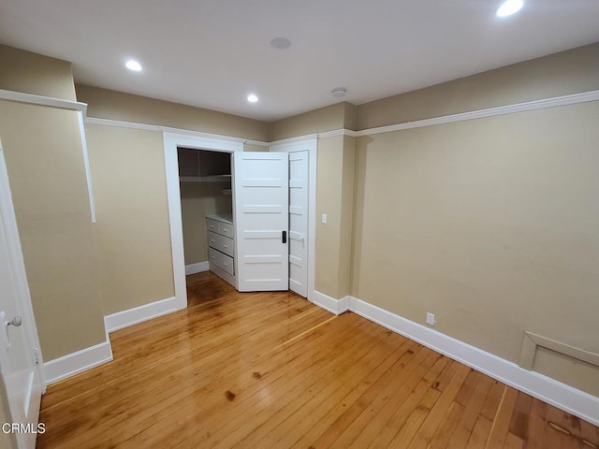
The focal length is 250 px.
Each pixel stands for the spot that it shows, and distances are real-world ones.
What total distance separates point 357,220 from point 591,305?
79.1 inches

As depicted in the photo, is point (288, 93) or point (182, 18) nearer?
point (182, 18)

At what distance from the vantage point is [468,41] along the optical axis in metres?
1.66

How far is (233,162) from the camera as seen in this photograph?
352cm

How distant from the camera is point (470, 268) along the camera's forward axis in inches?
88.8

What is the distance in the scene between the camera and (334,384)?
6.76ft

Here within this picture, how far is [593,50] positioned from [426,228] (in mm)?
1627

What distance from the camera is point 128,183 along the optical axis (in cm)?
271

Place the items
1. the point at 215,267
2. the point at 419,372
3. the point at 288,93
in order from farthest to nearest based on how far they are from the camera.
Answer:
the point at 215,267 → the point at 288,93 → the point at 419,372

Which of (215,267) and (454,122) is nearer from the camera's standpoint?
(454,122)

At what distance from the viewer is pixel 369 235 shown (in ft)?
9.89

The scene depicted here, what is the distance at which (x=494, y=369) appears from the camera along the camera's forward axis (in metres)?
2.16

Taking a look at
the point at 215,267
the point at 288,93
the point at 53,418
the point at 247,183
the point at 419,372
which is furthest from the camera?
the point at 215,267

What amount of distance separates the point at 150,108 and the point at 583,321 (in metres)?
4.32

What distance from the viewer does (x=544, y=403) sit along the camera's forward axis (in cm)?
190

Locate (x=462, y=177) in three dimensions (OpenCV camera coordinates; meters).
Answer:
(1.48, -0.43, 2.24)

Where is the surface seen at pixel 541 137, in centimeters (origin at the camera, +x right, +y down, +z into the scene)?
(180, -65, 185)

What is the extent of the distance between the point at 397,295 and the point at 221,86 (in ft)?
9.48

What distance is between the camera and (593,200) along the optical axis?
5.53ft

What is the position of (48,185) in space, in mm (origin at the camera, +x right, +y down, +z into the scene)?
(-1937, -299, 1911)

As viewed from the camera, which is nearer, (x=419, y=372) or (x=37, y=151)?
(x=37, y=151)

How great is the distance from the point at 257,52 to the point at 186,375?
2674mm

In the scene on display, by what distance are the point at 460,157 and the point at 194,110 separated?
9.89ft
